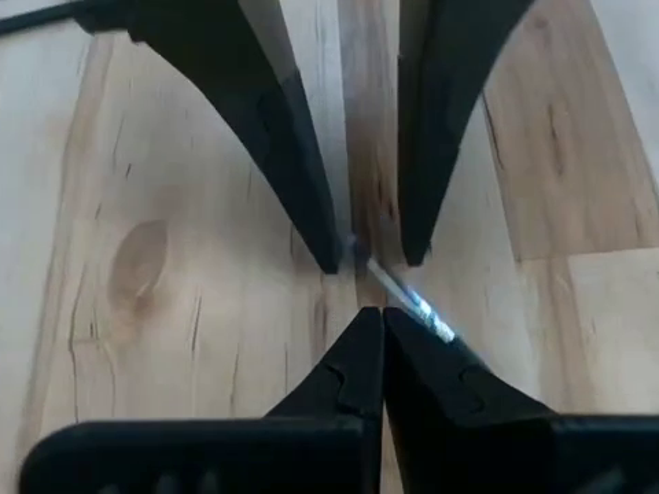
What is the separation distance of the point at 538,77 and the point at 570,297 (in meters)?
0.07

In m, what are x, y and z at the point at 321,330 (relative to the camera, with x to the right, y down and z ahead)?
(-0.002, 0.023, 0.121)

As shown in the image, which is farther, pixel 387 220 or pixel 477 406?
pixel 387 220

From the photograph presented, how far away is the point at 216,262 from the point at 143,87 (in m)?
0.08

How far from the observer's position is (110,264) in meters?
0.14

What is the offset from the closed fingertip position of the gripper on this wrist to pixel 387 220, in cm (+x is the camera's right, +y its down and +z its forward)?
(0.3, -2.7, 2.2)

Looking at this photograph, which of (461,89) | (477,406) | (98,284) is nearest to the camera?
(477,406)

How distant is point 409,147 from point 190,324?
77 mm

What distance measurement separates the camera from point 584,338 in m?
0.11

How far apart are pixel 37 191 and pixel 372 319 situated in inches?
4.97

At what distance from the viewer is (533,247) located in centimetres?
12.1

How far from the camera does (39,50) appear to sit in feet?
0.59

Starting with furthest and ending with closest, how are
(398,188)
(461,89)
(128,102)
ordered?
(128,102)
(398,188)
(461,89)

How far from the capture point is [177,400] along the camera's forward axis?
0.391ft

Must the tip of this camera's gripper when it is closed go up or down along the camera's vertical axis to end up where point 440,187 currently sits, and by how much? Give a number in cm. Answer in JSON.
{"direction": "up", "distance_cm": 3.3}

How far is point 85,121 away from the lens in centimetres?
16.2

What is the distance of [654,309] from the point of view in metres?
0.11

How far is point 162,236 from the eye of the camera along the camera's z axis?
13.9cm

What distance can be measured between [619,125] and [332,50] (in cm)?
9.7

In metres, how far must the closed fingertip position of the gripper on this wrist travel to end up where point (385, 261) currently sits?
0.02

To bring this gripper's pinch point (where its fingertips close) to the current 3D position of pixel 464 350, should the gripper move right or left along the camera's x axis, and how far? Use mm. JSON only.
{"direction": "right", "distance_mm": 21}

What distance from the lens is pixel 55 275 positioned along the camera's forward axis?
0.14 meters

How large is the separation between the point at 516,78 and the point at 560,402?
0.330ft

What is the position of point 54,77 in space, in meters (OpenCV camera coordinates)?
(-0.105, -0.065, 0.173)

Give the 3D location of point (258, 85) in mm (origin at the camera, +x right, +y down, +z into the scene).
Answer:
(-14, -33, 91)

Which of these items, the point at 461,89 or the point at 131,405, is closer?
the point at 461,89

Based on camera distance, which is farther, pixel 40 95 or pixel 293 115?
pixel 40 95
